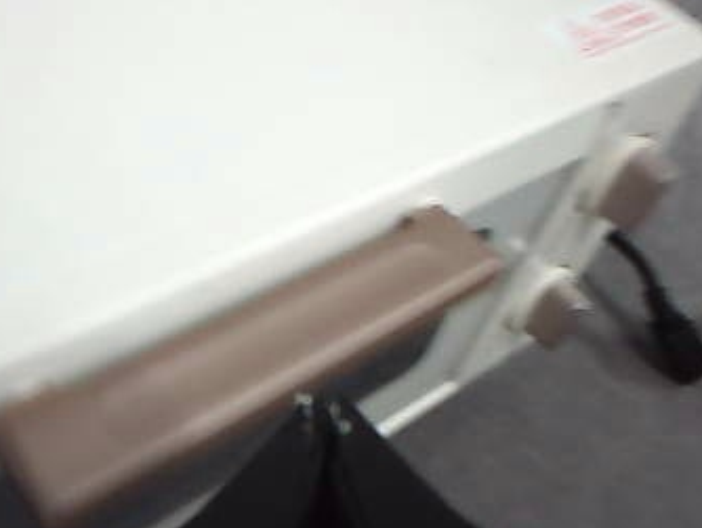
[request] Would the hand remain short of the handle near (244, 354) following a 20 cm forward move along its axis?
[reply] no
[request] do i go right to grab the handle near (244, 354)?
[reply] no
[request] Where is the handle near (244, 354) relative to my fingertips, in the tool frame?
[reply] left: 1.9 cm; down: 3.1 cm; forward: 8.9 cm
